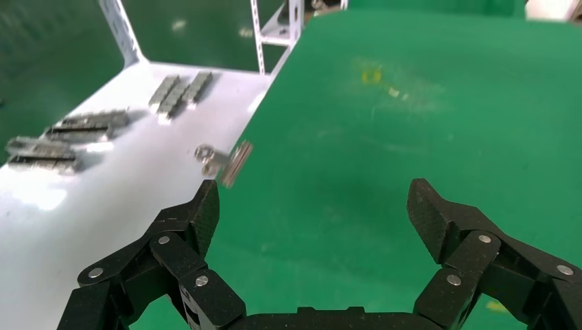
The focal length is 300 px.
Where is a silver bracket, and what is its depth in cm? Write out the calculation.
Location: (217, 161)
Edge pixels: (201, 145), (242, 167)
Size in the image = √((242 - 201)² + (167 - 145)²) = 47 px
Physical size ≈ 5.9 cm
Depth = focal length · physical size / size in the image = 300 · 5.9 / 47 = 37.7 cm
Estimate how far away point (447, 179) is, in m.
0.35
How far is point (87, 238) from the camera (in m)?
0.43
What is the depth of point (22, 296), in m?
0.38
